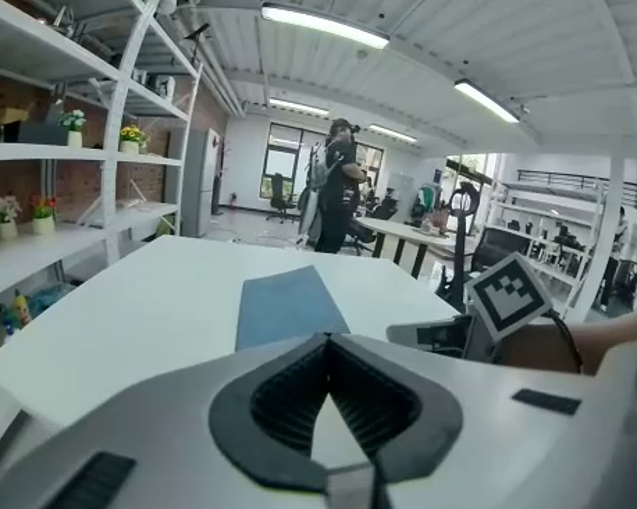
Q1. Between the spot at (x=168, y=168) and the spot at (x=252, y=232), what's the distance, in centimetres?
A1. 168.6 cm.

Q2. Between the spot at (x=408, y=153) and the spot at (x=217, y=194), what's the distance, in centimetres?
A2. 467.9 cm.

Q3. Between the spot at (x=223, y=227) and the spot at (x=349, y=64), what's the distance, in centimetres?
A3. 336.4 cm.

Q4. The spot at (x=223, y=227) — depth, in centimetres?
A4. 353.3 cm.

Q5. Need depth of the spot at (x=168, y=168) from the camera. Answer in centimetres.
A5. 233.3 cm.

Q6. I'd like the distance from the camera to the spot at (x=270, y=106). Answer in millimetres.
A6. 4309 mm.

